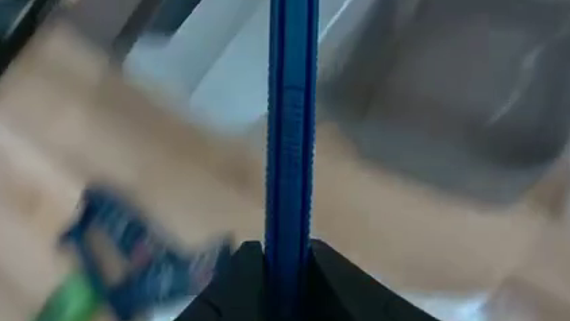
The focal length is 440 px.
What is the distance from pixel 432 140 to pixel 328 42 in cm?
10.4

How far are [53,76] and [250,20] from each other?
9.48 inches

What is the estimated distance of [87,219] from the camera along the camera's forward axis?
386 millimetres

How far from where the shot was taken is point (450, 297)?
10.95 inches

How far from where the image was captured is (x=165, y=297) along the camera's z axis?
0.318 meters

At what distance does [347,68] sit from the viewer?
1.107ft

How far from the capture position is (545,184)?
0.964 ft

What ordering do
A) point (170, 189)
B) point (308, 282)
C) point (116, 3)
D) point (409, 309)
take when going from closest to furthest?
point (409, 309) → point (308, 282) → point (170, 189) → point (116, 3)

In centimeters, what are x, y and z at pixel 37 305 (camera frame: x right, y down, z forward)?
(-21.9, 12.8, 36.2)

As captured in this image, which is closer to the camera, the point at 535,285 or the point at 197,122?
the point at 535,285

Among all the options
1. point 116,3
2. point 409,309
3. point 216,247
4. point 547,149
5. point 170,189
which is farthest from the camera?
point 116,3

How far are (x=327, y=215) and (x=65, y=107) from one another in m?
0.314

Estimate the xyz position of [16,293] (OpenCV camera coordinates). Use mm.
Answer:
(-245, 121, 374)

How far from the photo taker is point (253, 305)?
72 millimetres

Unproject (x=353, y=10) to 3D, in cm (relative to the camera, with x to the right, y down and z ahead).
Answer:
(4.5, -10.0, 30.5)

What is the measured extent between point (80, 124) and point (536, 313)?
1.378 ft

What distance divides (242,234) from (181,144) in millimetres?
108

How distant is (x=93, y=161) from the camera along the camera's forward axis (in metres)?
0.415

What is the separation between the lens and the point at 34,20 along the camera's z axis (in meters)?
0.533

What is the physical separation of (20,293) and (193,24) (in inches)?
11.25

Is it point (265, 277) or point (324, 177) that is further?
point (324, 177)

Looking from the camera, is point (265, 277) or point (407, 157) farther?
point (407, 157)

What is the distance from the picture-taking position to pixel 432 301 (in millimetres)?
277
